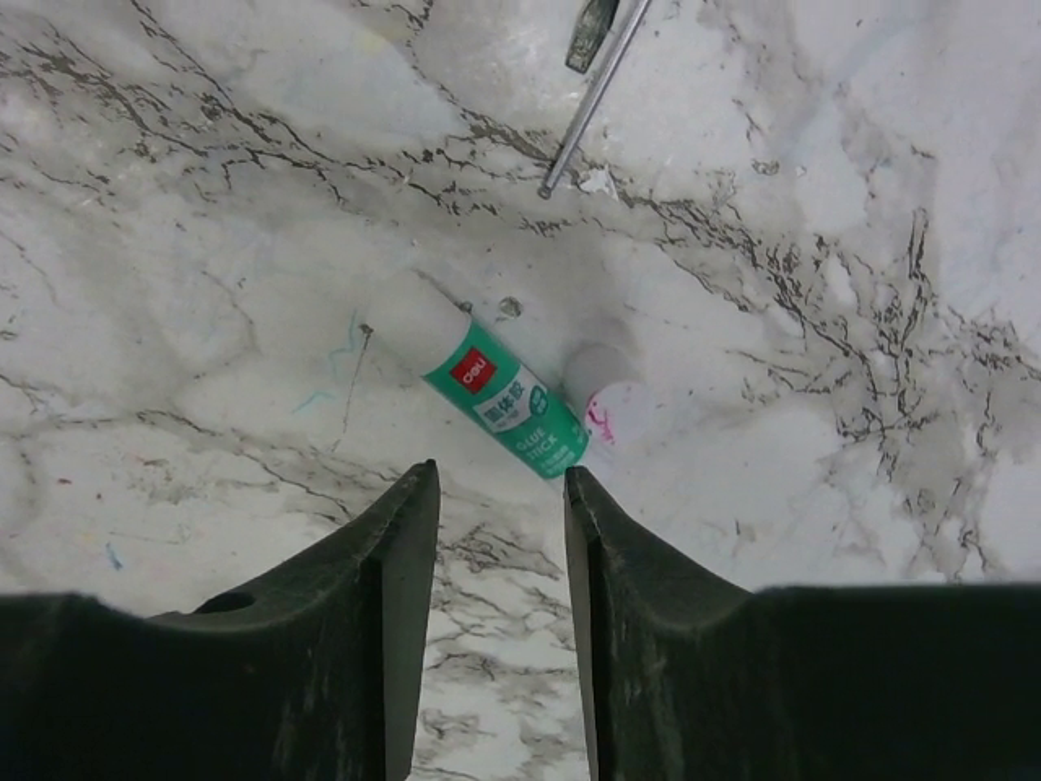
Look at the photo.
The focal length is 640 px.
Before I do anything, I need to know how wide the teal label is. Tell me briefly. Side to side, the width of the teal label is about 1.8 cm.
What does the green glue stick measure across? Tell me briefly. The green glue stick has a width of 1.9 cm.
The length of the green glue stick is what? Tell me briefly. Judging from the image, the green glue stick is about 6.7 cm long.
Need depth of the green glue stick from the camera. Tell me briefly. Looking through the camera, the green glue stick is about 14.7 cm away.
